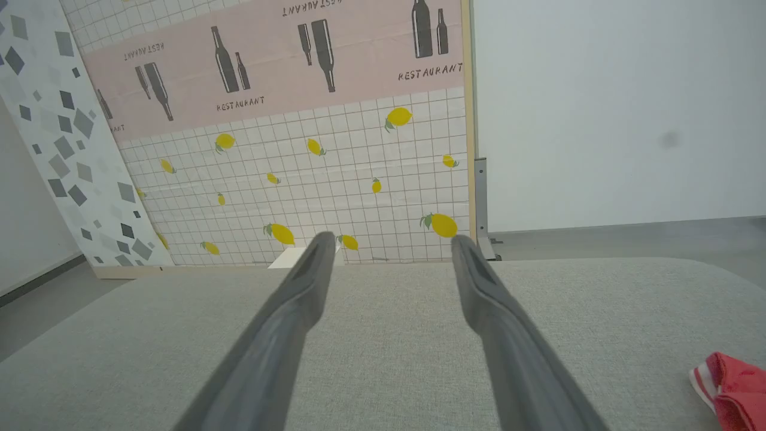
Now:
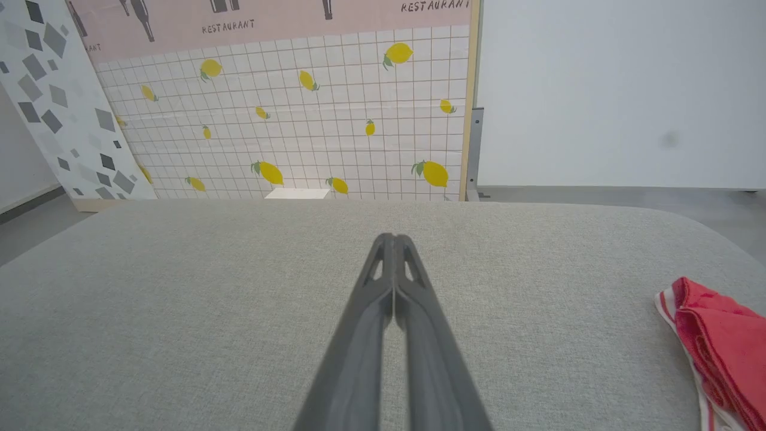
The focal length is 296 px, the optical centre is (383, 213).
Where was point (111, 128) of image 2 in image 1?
[132, 199]
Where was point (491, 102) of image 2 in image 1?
[493, 152]
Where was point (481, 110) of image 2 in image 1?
[484, 160]
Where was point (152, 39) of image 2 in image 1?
[171, 118]
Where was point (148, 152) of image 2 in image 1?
[166, 220]
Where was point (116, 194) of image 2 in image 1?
[134, 261]
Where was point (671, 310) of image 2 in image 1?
[709, 390]
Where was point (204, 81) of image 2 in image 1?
[219, 153]
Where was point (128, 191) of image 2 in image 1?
[146, 258]
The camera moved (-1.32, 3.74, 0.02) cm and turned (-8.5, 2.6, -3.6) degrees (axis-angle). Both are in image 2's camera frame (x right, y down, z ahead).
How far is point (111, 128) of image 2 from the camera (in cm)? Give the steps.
In image 1: (132, 199)
Lens distortion: too large to triangulate
Depth by eye ~ 109.8 cm
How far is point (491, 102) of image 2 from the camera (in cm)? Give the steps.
In image 1: (493, 152)
Lens distortion: small
With the camera's turn undone = (493, 152) rotated by (8.5, -2.6, 3.6) degrees = (487, 113)
Shift in y = 113 - 102 = 11 px
Pixels from centre = 113 - 213 = -100 px
Depth = (focal length * move down - pixels from centre * move ahead) / shift = (296 * 3.74 - (-100) * 0.02) / 11 = (1107.04 - (-2)) / 11 = 1109.04 / 11 = 100.8 cm
